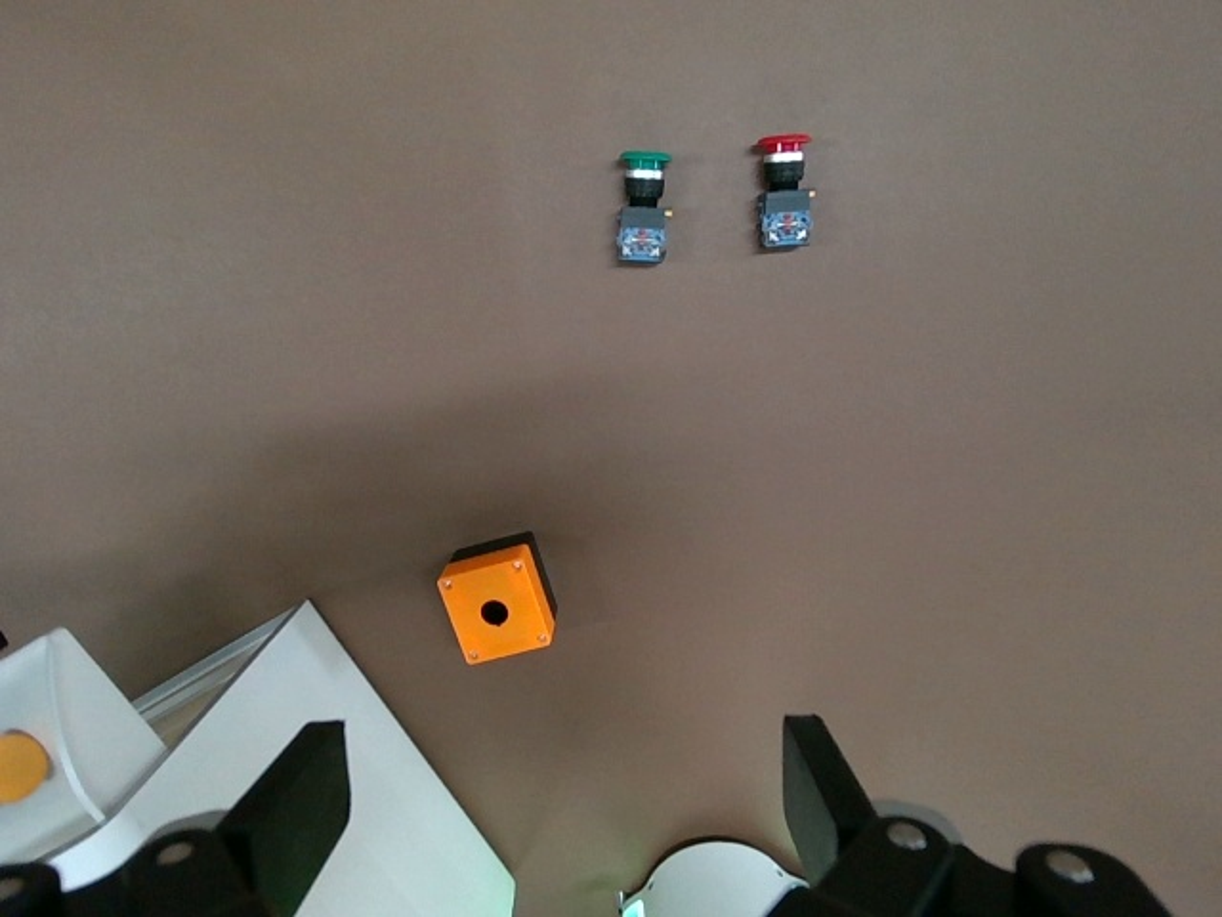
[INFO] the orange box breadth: 8.4 centimetres
